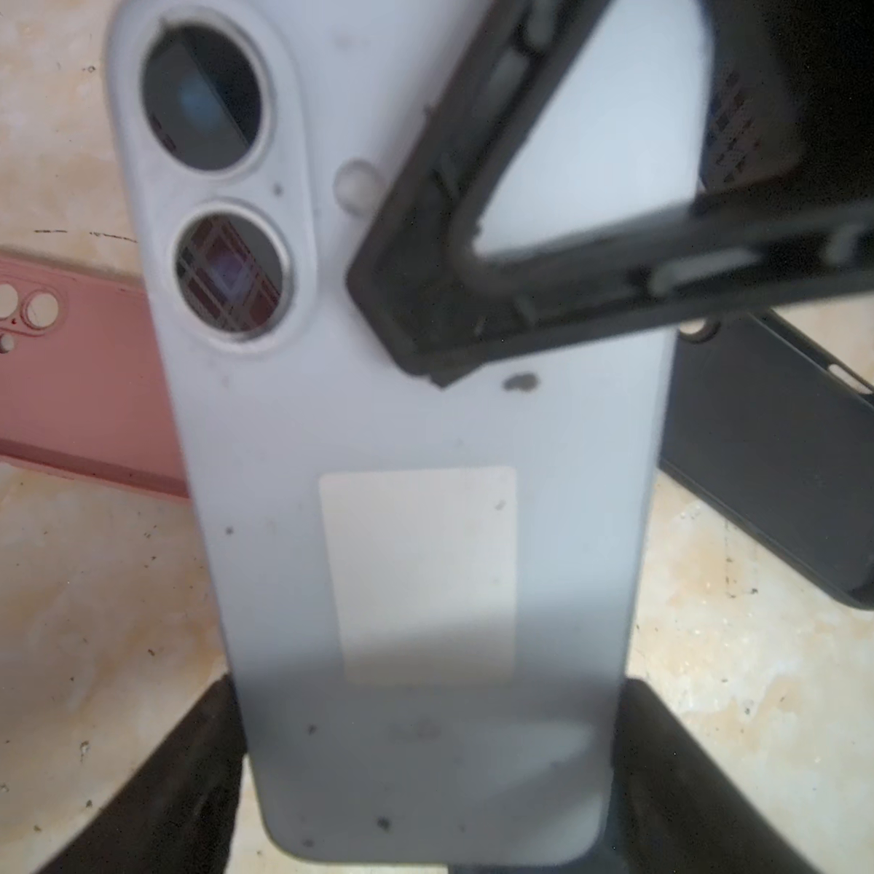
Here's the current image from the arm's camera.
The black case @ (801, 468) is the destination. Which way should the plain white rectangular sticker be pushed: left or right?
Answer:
right
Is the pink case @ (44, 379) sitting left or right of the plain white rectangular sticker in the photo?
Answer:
left
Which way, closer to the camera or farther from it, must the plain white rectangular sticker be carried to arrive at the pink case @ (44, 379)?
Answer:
farther
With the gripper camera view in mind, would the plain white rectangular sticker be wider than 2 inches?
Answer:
no
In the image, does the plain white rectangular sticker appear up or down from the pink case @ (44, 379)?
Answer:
down
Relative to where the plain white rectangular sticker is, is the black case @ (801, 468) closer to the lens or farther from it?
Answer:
farther
